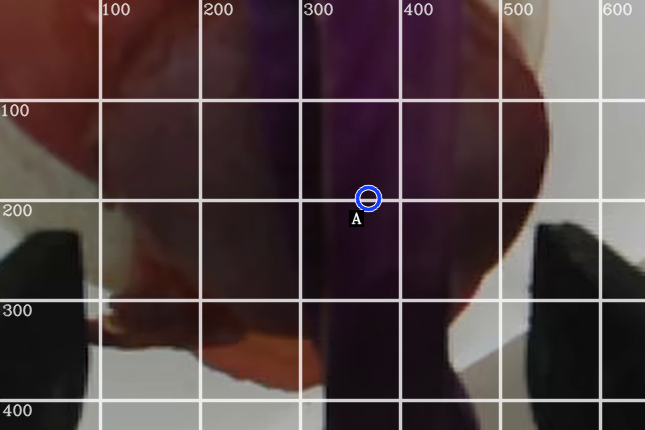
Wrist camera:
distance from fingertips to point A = 0.022 m
